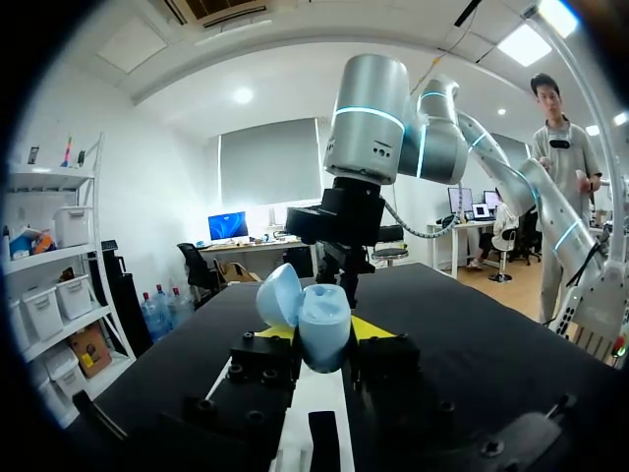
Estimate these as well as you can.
Weighing the spot at pixel (x=219, y=312) against the pale blue plastic earbud case at (x=322, y=325) for camera distance, the nearer is the pale blue plastic earbud case at (x=322, y=325).
Weighing the spot at pixel (x=173, y=186) against the spot at pixel (x=253, y=337) for camera distance, the nearer is the spot at pixel (x=253, y=337).
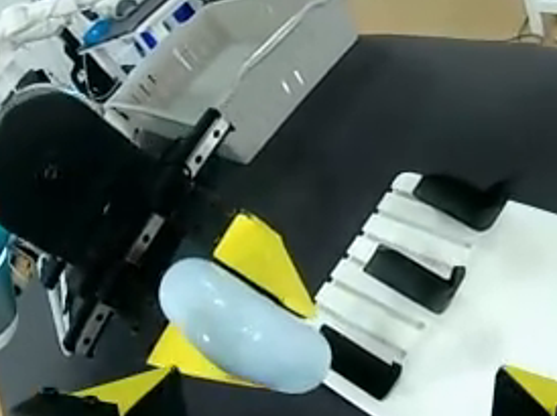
Weighing the spot at pixel (x=171, y=3) against the spot at pixel (x=167, y=274) for camera distance, the nearer is the spot at pixel (x=167, y=274).
Weighing the spot at pixel (x=466, y=335) against the gripped case at (x=240, y=325) for camera distance, the nearer is the gripped case at (x=240, y=325).
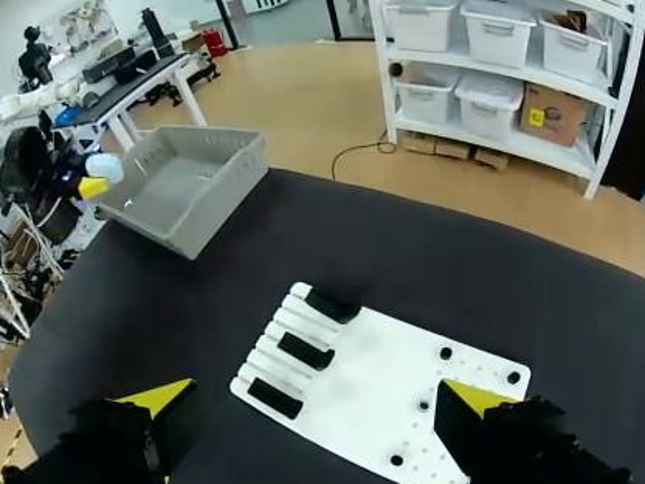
Weighing the spot at pixel (x=132, y=450) against the white board at (x=386, y=399) for camera distance, the nearer is the spot at pixel (x=132, y=450).
Weighing the spot at pixel (x=303, y=194) against the spot at pixel (x=194, y=205) for camera distance, the nearer is the spot at pixel (x=194, y=205).
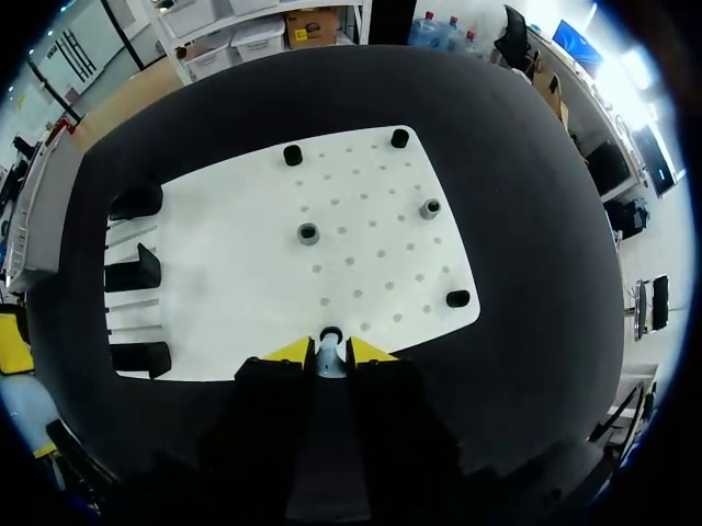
Weighing the small pale earbud at (x=329, y=356) against the spot at pixel (x=449, y=246) for camera distance, the nearer is the small pale earbud at (x=329, y=356).
